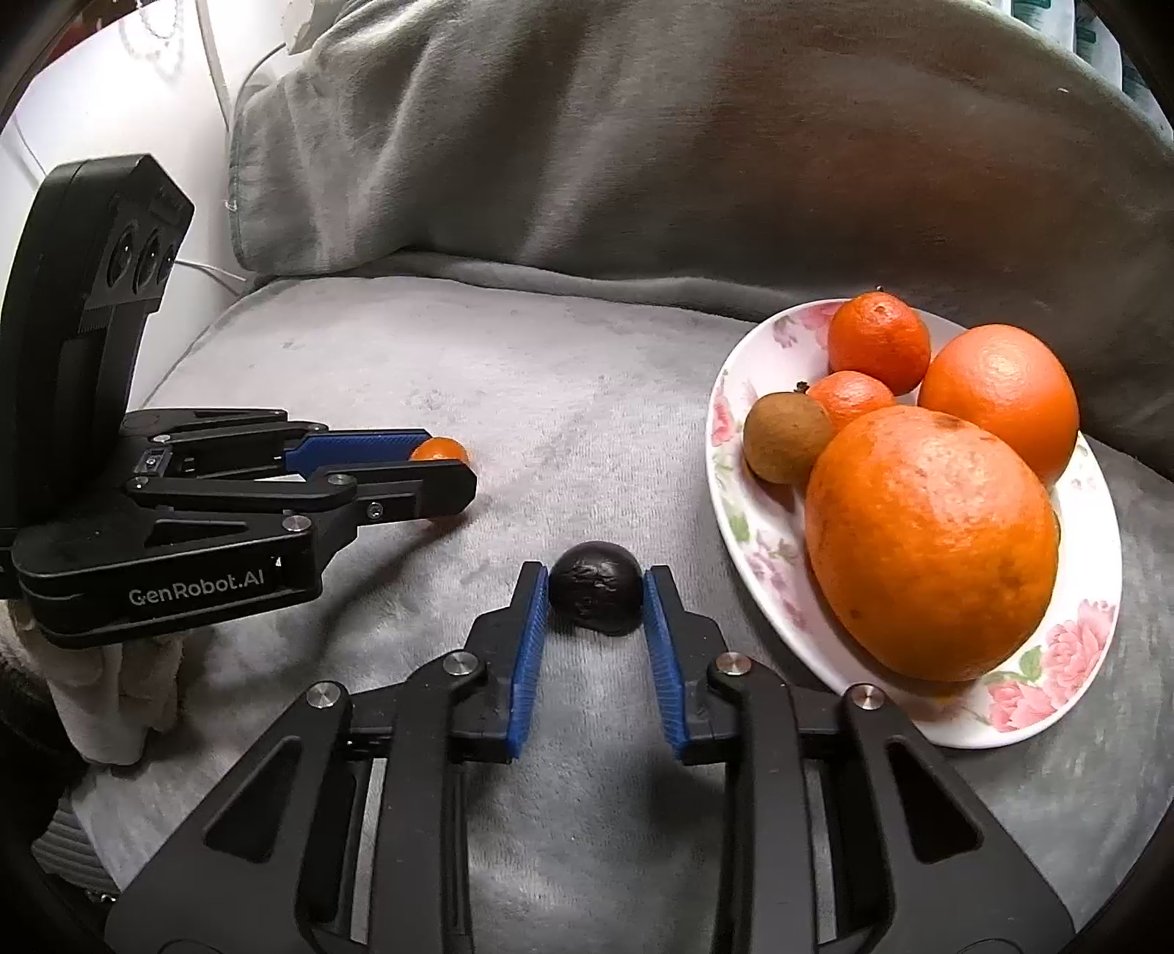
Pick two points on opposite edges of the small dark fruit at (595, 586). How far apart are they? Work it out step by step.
Actual size ≈ 2.5 cm
Endpoints: (592, 629), (600, 541)
Apparent size = √((600 - 592)² + (629 - 541)²) = 88 px
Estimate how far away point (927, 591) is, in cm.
6.2
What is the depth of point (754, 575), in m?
0.098
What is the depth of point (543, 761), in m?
0.100
